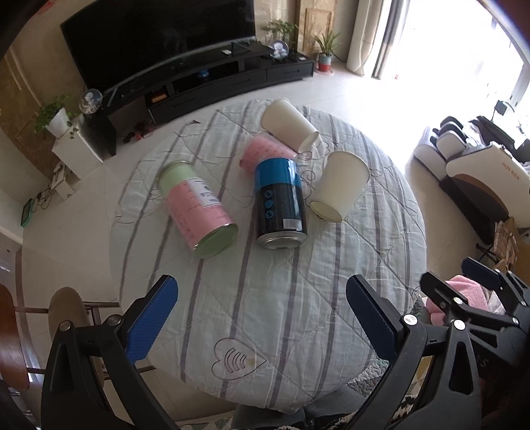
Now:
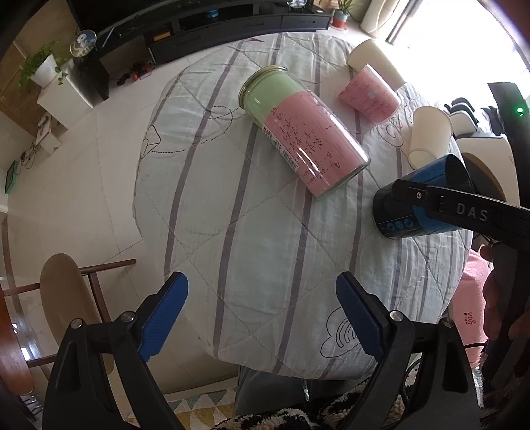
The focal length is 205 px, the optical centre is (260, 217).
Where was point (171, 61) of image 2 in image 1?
[170, 121]
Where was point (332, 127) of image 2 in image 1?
[194, 207]
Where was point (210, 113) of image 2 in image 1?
[150, 195]
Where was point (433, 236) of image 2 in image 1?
[342, 282]
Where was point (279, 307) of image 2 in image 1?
[179, 330]
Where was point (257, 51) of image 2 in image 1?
[192, 135]
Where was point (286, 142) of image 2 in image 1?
[175, 219]
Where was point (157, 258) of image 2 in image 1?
[115, 289]
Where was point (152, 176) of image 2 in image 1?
[116, 238]
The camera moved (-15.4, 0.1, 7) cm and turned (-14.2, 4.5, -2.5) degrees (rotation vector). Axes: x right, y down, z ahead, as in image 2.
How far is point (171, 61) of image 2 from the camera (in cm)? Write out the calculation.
Same point in image 1: (170, 121)
Lens distortion: too large to triangulate
Estimated depth ~ 107.4 cm
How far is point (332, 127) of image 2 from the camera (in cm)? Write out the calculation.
Same point in image 1: (194, 207)
Lens distortion: too large to triangulate
Estimated depth ~ 15.5 cm
